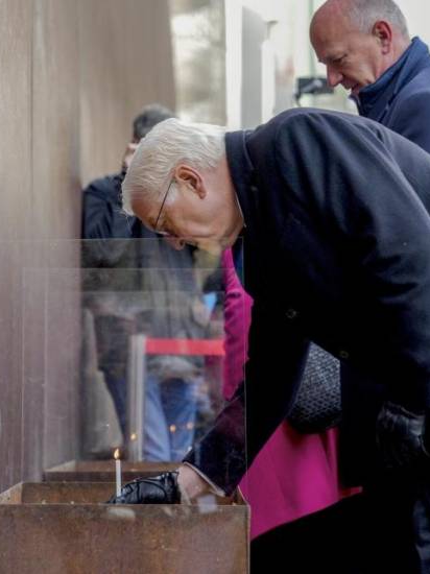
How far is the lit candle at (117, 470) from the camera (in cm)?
341.7
